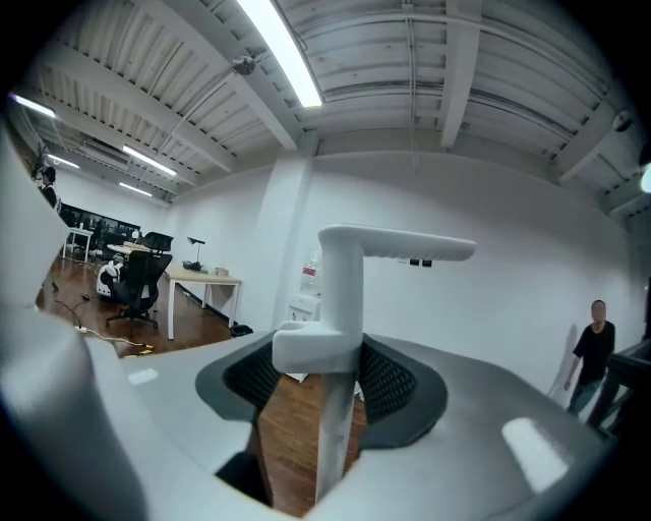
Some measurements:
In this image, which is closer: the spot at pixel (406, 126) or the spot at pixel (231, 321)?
spot at pixel (406, 126)

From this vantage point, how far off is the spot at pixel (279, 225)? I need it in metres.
1.71

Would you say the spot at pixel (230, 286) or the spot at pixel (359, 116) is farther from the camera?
spot at pixel (230, 286)

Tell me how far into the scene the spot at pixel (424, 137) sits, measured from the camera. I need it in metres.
1.34

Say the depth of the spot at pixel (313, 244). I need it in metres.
1.76

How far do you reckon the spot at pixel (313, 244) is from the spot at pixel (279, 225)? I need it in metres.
0.46

